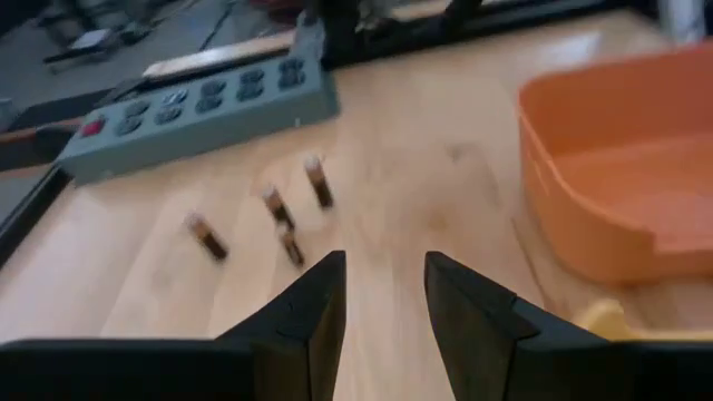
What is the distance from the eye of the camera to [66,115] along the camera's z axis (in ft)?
9.447

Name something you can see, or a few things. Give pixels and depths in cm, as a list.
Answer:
- grey power strip (202, 111): 42.5 cm
- orange bin (624, 167): 28.6 cm

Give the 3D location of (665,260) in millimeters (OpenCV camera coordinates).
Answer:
(160, 29, 186)

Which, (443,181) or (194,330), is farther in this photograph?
(443,181)

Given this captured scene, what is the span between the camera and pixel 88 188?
1.450 ft

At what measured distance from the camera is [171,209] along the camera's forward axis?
1.245 ft

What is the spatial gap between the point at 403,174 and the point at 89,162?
375 millimetres

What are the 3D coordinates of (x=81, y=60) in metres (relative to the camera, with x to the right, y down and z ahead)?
(-2.976, -1.540, 3.826)

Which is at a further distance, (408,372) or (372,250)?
(372,250)

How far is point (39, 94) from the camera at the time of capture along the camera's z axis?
335.5 centimetres

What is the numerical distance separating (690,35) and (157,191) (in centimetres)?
60.6

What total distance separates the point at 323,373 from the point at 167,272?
0.993ft

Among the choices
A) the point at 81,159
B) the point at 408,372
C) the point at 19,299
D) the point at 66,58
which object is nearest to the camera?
the point at 408,372

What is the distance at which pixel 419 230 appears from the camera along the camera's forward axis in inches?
11.57

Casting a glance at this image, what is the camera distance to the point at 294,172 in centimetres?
37.8

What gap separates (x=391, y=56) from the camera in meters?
0.510

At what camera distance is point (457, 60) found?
468 millimetres

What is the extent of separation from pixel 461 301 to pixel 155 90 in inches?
24.34
